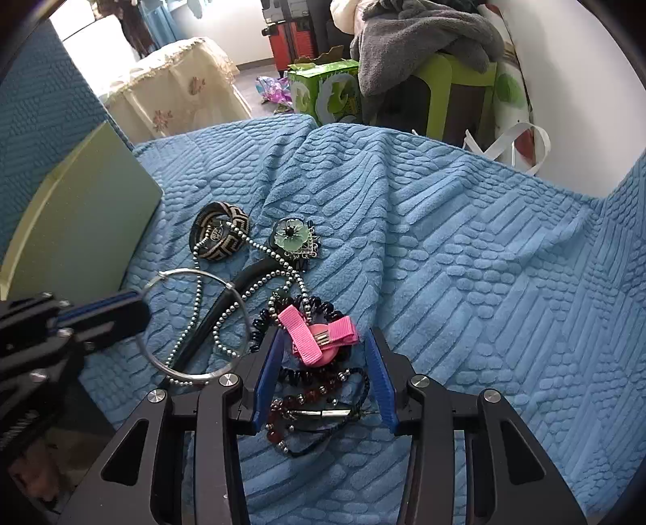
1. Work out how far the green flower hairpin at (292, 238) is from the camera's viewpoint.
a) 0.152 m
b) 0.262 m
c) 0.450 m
a) 0.152 m
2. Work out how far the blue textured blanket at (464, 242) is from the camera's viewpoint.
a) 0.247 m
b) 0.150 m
b) 0.150 m
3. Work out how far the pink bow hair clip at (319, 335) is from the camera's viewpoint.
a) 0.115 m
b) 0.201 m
a) 0.115 m
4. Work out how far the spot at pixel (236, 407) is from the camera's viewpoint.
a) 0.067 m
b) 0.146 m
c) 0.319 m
a) 0.067 m
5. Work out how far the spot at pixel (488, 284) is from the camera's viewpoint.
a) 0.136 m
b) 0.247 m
a) 0.136 m
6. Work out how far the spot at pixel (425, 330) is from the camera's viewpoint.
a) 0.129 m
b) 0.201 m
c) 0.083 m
a) 0.129 m
